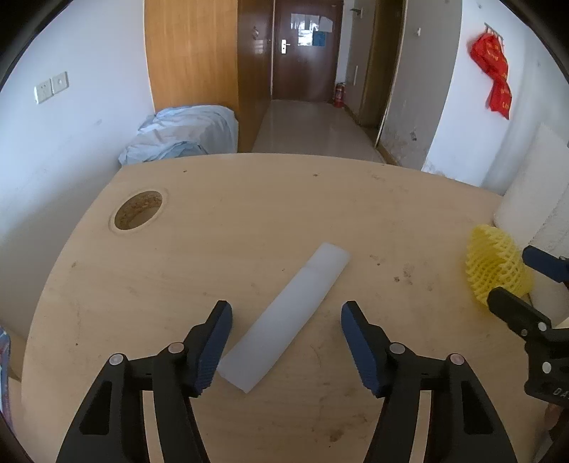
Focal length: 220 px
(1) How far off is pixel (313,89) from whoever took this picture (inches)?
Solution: 112.0 in
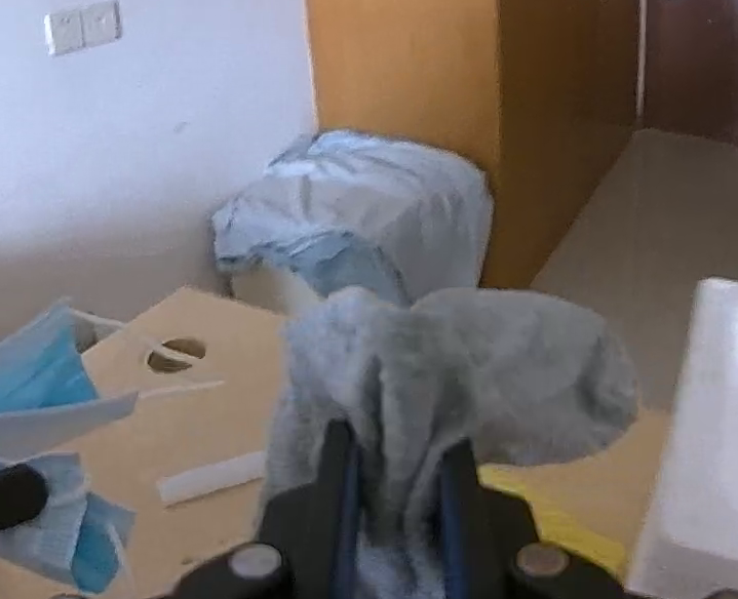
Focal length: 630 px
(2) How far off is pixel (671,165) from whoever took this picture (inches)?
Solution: 118.0 in
